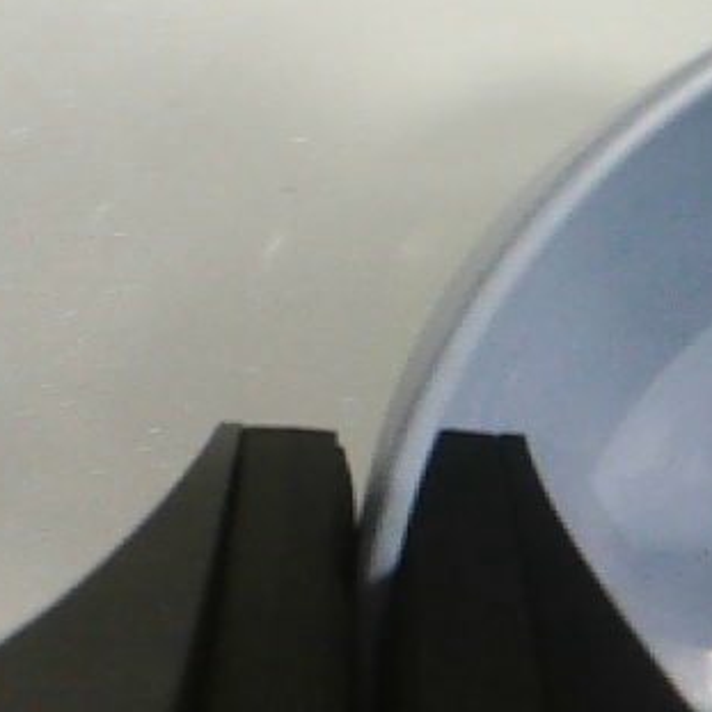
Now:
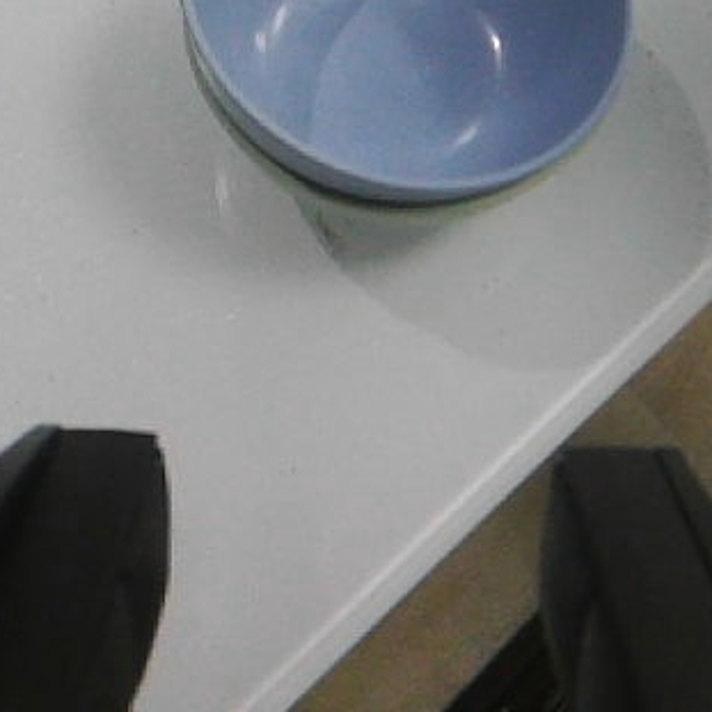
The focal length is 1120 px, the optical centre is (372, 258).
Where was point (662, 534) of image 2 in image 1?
on the gripper
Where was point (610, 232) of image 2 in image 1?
out of view
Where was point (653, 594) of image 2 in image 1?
on the gripper
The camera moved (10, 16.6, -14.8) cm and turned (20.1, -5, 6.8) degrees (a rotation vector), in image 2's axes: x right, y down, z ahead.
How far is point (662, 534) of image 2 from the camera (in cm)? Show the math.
Same point in image 1: it moves with the camera, so can't triangulate
Depth by eye ≈ 9.8 cm
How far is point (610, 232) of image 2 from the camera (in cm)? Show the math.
Same point in image 1: out of view, so can't triangulate
Depth by eye ≈ 37.6 cm
